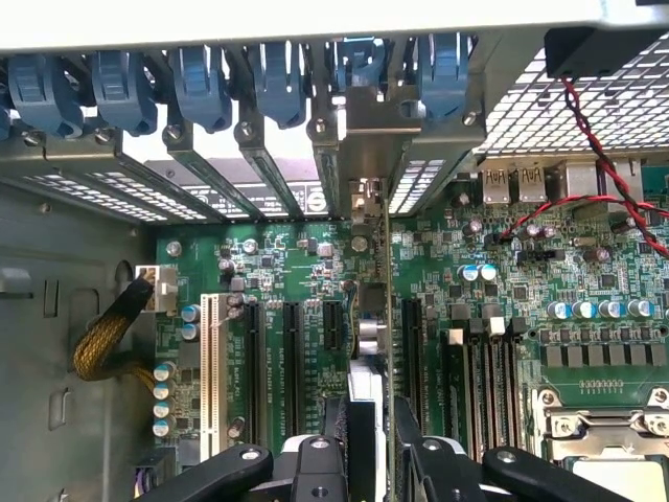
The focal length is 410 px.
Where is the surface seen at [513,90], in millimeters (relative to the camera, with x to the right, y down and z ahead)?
(56, -52, 127)

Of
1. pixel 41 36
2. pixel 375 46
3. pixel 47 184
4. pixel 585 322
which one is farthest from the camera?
pixel 585 322

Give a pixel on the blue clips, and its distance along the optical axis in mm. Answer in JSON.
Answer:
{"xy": [198, 80], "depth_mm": 99}

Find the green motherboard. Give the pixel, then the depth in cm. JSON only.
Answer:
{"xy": [502, 314], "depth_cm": 21.2}

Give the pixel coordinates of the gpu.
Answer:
[372,314]

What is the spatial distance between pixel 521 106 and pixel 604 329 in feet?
0.450

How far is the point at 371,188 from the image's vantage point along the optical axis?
157 millimetres

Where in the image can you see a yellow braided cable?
[105, 335]

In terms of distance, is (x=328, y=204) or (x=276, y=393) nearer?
(x=328, y=204)

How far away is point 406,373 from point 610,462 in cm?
10.6

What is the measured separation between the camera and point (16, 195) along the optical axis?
0.139m

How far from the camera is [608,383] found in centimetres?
20.7

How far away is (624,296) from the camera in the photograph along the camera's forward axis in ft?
0.693

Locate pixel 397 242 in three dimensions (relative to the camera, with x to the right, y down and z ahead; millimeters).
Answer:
(34, -7, 219)

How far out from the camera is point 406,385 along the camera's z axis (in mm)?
211

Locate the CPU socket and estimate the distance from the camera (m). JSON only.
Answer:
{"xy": [606, 439], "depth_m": 0.200}

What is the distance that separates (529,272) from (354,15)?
18.1 centimetres

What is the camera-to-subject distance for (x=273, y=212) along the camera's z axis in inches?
8.28

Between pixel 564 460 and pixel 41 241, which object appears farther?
pixel 564 460

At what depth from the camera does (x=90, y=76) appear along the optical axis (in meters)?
0.107

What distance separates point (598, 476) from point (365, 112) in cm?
20.7

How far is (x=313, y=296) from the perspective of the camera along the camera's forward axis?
0.218 m
